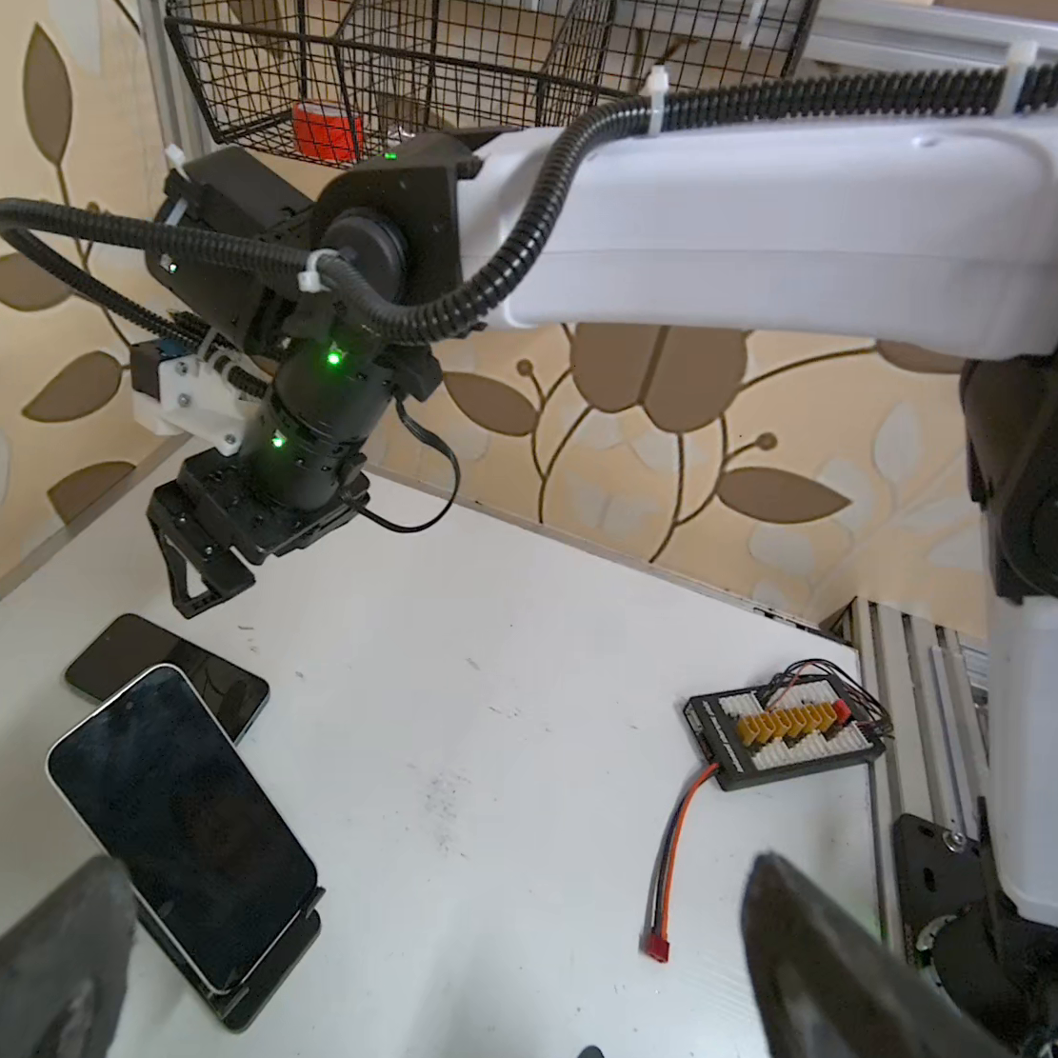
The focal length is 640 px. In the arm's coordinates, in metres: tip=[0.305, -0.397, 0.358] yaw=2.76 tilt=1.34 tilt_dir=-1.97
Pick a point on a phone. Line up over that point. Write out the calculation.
Phone: pixel (182, 828)
Where the gripper would land: below the picture
Gap right in the picture ≈ -0.110 m
Gap up in the picture ≈ 0.109 m
Picture right, in the arm's axes = (cos(yaw), sin(yaw)) = (cos(2.76), sin(2.76)) = (-0.928, 0.372)
Picture up, in the arm's axes = (-sin(yaw), cos(yaw)) = (-0.372, -0.928)
Move = gap right × picture right + gap up × picture up = -0.110 × (-0.928, 0.372) + 0.109 × (-0.372, -0.928) = (0.062, -0.142) m
New position = tip + move = (0.305, -0.397) + (0.062, -0.142) = (0.367, -0.539) m
Length of the move = √(0.062² + (-0.142)²) = 0.155 m
Lined up already (within 0.02 m)? 0.155 ≥ 0.02, so no
